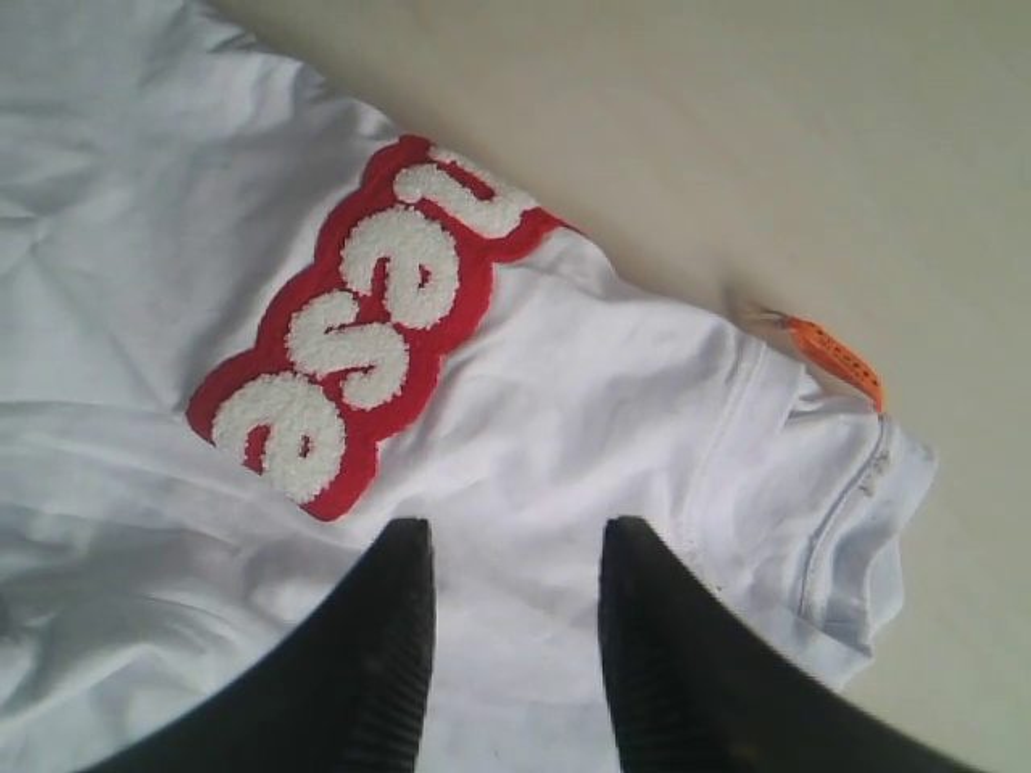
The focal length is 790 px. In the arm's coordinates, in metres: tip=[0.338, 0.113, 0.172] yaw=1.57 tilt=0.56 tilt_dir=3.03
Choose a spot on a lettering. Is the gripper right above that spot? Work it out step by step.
Lettering: at (364, 316)
Going straight down, the gripper lands at: (473, 539)
Offset right in the picture ≈ -0.041 m
Offset up in the picture ≈ 0.075 m
Picture right, in the arm's axes = (cos(yaw), sin(yaw)) = (cos(1.57), sin(1.57)) = (0.001, 1.000)
Picture up, in the arm's axes = (-sin(yaw), cos(yaw)) = (-1.000, 0.001)
Move = offset right · picture right + offset up · picture up = -0.041 · (0.001, 1.000) + 0.075 · (-1.000, 0.001) = (-0.075, -0.041) m
New position = tip + move = (0.338, 0.113) + (-0.075, -0.041) = (0.263, 0.072) m
Length of the move = √((-0.075)² + (-0.041)²) = 0.085 m
Lined up (within 0.02 m)? 0.085 ≥ 0.02, so no
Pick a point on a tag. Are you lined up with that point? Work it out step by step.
Tag: at (838, 363)
Going straight down, the gripper lands at: (473, 539)
Offset right in the picture ≈ 0.141 m
Offset up in the picture ≈ 0.069 m
Picture right, in the arm's axes = (cos(yaw), sin(yaw)) = (cos(1.57), sin(1.57)) = (0.001, 1.000)
Picture up, in the arm's axes = (-sin(yaw), cos(yaw)) = (-1.000, 0.001)
Move = offset right · picture right + offset up · picture up = 0.141 · (0.001, 1.000) + 0.069 · (-1.000, 0.001) = (-0.069, 0.141) m
New position = tip + move = (0.338, 0.113) + (-0.069, 0.141) = (0.269, 0.254) m
Length of the move = √((-0.069)² + 0.141²) = 0.157 m
Lined up (within 0.02 m)? 0.157 ≥ 0.02, so no
